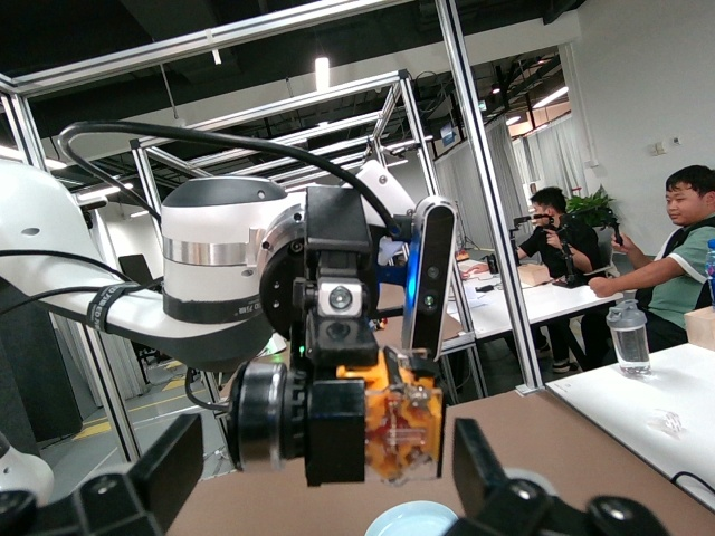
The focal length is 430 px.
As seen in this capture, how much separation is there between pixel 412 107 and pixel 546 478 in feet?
4.823

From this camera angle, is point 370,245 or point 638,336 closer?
point 370,245

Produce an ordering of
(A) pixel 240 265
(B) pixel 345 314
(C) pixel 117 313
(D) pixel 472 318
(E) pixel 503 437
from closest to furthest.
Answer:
(B) pixel 345 314
(A) pixel 240 265
(C) pixel 117 313
(E) pixel 503 437
(D) pixel 472 318

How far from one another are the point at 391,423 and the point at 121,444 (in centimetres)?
133.8

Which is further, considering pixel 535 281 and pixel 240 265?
pixel 535 281

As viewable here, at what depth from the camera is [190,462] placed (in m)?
0.139

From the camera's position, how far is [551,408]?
1108 mm

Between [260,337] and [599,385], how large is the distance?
42.69 inches

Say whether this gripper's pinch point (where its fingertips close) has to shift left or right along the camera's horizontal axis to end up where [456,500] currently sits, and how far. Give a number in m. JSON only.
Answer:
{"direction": "right", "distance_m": 0.204}

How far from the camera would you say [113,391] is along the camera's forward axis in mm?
1213

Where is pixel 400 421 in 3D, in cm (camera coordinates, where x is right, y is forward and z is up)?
(1.5, 16.1, -5.7)

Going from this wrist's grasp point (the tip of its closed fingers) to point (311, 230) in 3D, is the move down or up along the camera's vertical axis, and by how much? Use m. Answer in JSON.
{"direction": "up", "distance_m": 0.080}

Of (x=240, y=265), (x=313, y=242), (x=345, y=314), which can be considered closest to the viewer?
(x=345, y=314)

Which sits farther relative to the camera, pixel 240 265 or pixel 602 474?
pixel 602 474

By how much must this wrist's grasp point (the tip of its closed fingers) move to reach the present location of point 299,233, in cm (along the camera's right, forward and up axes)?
(-2.5, 9.2, 8.1)

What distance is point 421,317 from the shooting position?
261mm

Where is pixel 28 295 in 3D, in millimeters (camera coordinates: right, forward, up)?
(-326, 420, -25)

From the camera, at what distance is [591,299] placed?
6.536 feet

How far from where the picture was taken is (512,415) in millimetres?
1121

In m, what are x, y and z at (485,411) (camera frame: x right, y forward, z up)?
(0.343, 1.182, -0.389)

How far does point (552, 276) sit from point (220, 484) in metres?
2.161

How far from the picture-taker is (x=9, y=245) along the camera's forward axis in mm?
408

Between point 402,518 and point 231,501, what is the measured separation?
470 millimetres

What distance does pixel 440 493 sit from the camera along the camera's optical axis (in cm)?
89.6

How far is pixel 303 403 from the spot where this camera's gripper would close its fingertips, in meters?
0.014

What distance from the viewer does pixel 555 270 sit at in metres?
2.628

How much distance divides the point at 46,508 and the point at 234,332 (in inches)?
11.10
